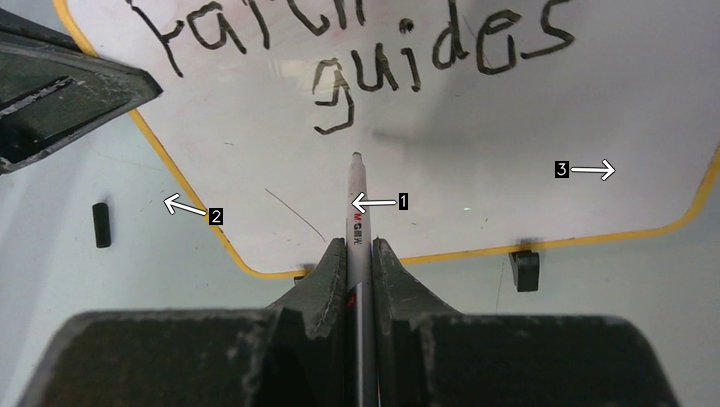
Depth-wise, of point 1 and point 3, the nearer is point 1.
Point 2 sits 33 cm from the camera.
